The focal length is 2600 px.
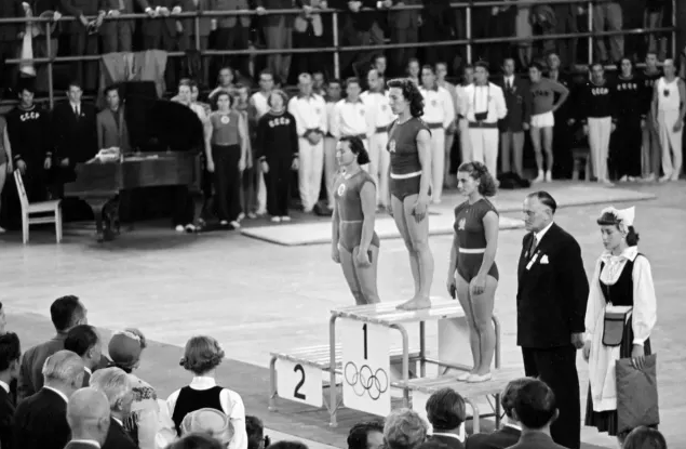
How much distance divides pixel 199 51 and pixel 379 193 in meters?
3.79

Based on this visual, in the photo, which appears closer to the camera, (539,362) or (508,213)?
(539,362)

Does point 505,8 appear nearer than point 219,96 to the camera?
No

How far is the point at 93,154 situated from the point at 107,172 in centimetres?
365

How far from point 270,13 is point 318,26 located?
1.39 m

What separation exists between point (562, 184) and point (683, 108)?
2601 mm

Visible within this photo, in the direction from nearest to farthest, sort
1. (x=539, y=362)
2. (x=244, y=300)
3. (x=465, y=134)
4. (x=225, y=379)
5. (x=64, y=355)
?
(x=64, y=355) → (x=539, y=362) → (x=225, y=379) → (x=244, y=300) → (x=465, y=134)

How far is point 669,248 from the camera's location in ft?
113

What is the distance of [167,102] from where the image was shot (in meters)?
38.4

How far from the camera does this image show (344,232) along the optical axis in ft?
71.6

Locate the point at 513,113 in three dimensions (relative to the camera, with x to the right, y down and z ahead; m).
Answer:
(3.06, -2.00, 46.62)

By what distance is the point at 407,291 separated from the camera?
29.7 meters

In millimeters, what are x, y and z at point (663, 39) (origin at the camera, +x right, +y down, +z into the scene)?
(6377, -3672, 51645)

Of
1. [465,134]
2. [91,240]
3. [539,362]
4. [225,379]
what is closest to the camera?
[539,362]

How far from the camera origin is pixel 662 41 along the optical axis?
51617mm

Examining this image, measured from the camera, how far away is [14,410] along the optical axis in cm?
1369

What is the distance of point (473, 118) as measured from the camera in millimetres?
45091

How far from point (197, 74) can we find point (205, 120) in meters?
3.80

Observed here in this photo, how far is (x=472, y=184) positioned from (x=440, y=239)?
1813cm

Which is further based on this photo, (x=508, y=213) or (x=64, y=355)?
(x=508, y=213)

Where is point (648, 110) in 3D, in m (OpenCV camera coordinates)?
(5.66, -2.10, 48.11)

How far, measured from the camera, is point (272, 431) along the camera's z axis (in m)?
19.5

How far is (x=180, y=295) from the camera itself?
97.4 feet
